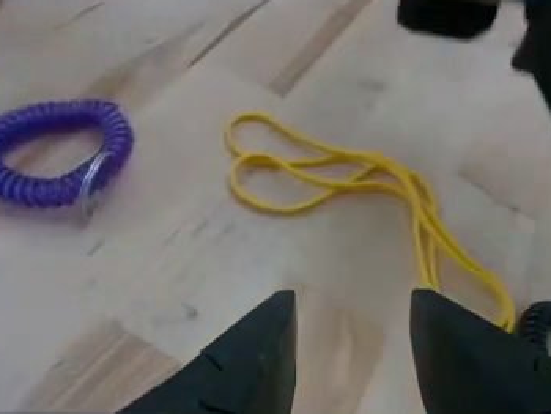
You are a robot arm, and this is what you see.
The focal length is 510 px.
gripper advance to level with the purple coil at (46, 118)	0.09 meters
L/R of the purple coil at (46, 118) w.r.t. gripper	left
